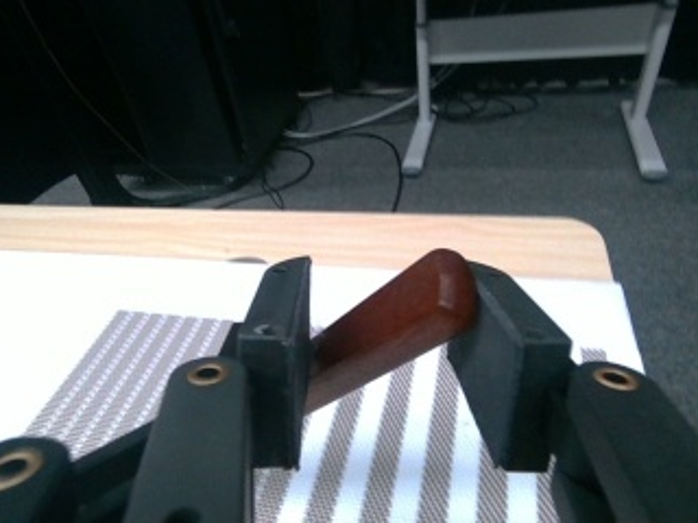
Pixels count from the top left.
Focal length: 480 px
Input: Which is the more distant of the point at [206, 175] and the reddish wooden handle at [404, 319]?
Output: point at [206, 175]
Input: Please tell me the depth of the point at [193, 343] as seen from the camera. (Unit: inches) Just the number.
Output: 10.8
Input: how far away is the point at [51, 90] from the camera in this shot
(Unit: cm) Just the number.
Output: 129.4
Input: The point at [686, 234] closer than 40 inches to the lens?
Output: No.
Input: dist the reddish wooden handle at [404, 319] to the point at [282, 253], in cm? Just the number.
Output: 27.4
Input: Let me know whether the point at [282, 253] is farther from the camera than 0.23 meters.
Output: Yes.
